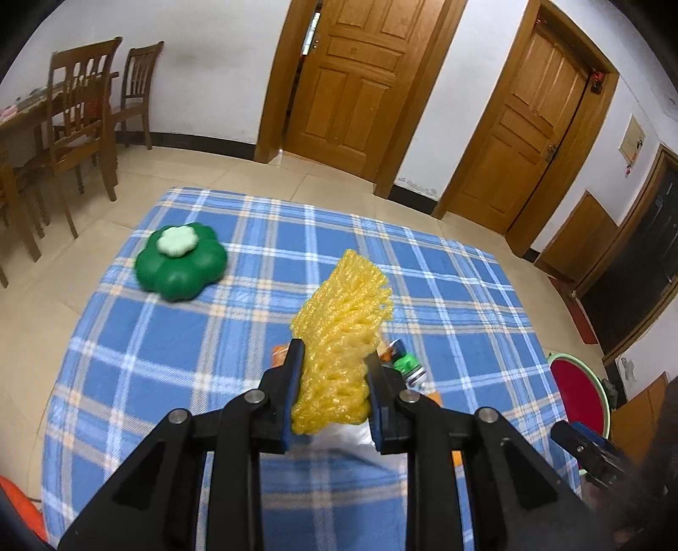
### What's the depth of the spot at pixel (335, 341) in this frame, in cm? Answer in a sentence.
Looking through the camera, the spot at pixel (335, 341) is about 10.4 cm away.

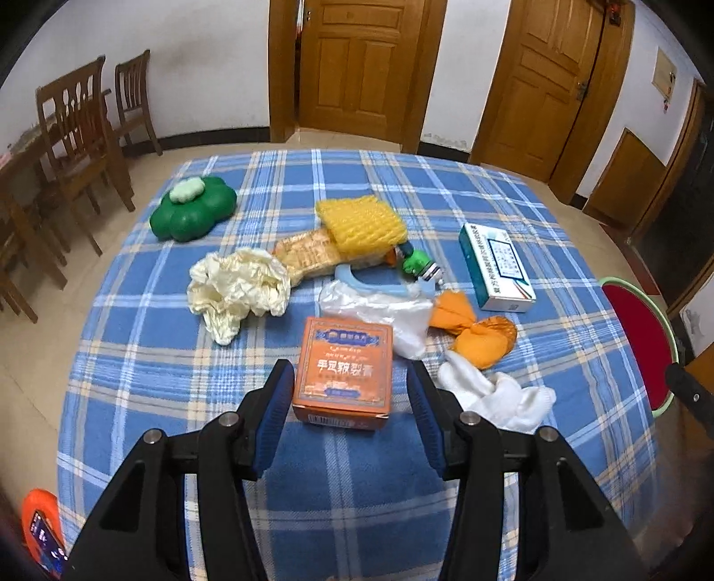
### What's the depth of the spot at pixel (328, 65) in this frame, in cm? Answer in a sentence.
Looking through the camera, the spot at pixel (328, 65) is about 137.0 cm away.

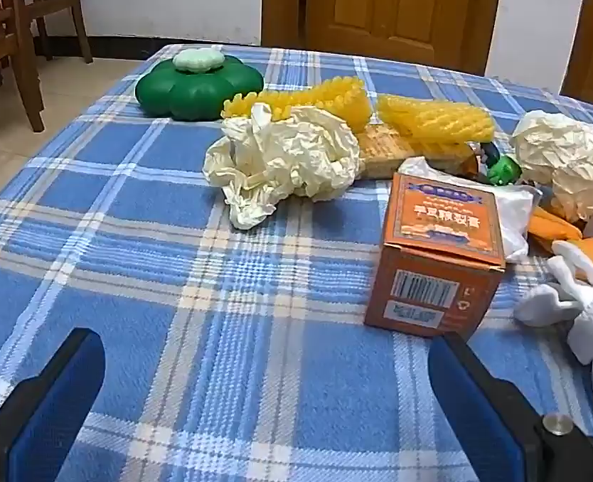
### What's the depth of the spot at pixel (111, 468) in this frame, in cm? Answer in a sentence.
Looking through the camera, the spot at pixel (111, 468) is about 11.5 cm away.

